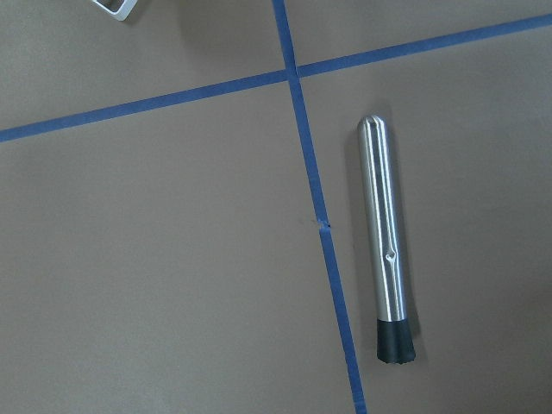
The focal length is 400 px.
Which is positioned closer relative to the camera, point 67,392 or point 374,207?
point 374,207

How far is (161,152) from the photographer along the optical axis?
0.354m

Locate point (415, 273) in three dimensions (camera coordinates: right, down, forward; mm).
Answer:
(124, 57, 357)

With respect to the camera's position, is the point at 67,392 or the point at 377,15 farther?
the point at 67,392

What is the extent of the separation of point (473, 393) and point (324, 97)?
0.298 m

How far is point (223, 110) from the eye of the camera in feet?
1.151

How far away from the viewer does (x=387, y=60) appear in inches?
13.65

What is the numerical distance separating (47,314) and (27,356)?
45mm

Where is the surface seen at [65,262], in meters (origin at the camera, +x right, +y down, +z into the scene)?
(-0.189, 0.048, 0.360)

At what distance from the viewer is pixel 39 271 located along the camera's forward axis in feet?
1.184

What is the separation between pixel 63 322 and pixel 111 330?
4.5 cm

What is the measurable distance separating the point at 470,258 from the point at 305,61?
0.740 feet

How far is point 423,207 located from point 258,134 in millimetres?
159

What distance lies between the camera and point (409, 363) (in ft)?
1.185

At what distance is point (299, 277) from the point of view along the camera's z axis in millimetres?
358

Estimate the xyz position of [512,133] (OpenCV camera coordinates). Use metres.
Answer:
(0.206, -0.066, 0.349)

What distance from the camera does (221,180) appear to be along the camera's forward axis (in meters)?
0.354

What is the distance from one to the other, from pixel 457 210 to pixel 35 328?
39.4 cm

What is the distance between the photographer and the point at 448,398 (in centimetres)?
36.3

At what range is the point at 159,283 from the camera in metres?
0.360
